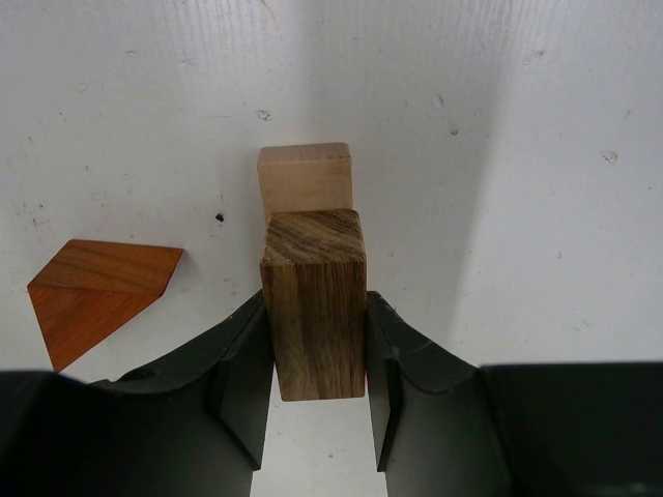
the point at (376, 26) depth (cm) = 12
camera-to-point at (560, 22) distance (cm) = 12
straight-line distance the point at (600, 35) to the point at (473, 179) (cm) = 6
the point at (582, 194) depth from viewpoint (cm) = 15
farthest of the point at (473, 179) and the point at (271, 434) = point at (271, 434)
